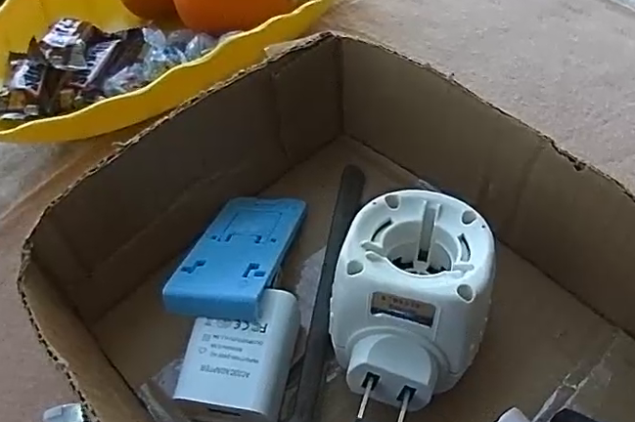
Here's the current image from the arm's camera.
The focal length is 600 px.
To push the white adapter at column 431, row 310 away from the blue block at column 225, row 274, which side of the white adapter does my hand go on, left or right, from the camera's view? Left.
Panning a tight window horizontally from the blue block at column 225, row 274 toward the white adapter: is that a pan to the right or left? Right.
